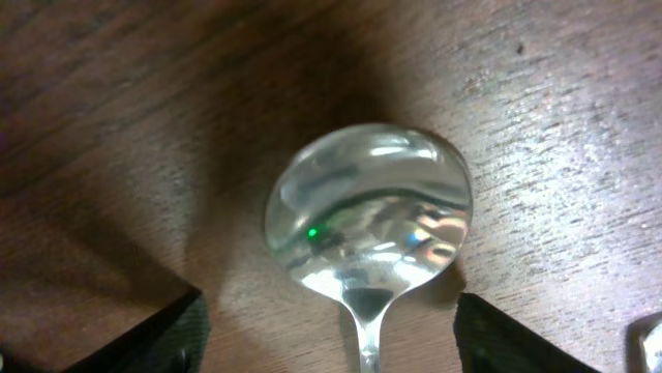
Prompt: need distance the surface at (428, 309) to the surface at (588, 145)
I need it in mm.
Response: 60 mm

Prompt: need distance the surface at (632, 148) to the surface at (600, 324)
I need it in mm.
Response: 68 mm

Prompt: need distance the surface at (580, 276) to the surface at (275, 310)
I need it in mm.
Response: 87 mm

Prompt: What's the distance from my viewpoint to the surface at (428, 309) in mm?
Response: 100 mm

